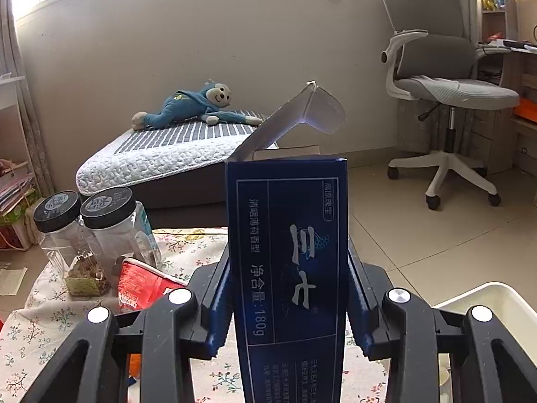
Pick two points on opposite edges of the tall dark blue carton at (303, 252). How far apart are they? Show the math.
Physical span ≈ 3.9 cm
Edge pixels: (230, 255), (347, 251)
Span in the image = √((347 - 230)² + (255 - 251)²) = 117 px
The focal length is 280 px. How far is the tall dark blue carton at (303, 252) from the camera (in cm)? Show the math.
Depth = focal length · physical span / span in the image = 280 · 3.9 / 117 = 9.3 cm
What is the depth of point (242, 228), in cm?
8.9
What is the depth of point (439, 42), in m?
1.065
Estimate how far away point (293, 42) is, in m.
1.179
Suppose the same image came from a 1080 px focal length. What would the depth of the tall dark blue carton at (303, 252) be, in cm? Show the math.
Depth = focal length · physical span / span in the image = 1080 · 3.9 / 117 = 36.0 cm
